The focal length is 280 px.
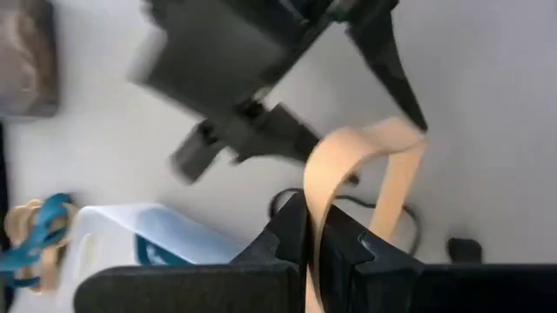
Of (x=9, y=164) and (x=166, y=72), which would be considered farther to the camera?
(x=9, y=164)

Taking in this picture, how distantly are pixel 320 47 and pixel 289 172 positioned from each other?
128 mm

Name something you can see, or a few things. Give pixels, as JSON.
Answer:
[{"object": "tan rubber band", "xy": [383, 165]}]

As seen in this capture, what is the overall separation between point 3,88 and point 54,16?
0.132m

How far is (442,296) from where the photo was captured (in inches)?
1.42

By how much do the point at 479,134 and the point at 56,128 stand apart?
53.5cm

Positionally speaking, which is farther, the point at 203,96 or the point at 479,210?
the point at 479,210

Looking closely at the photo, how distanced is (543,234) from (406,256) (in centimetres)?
24.3

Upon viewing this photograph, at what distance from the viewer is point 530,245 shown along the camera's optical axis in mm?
224

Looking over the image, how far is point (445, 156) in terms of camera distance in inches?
9.54

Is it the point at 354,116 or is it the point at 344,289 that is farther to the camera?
the point at 354,116

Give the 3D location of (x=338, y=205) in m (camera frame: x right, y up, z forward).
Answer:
(0.056, -0.045, 0.275)

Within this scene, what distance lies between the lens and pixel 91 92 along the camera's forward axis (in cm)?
38.8

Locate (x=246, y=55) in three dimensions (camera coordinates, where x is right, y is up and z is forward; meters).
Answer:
(-0.010, 0.032, 0.085)

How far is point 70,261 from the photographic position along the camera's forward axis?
411 mm

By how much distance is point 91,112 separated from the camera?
389 millimetres

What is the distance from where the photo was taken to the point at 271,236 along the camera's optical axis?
72mm

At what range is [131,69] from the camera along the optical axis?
0.361m
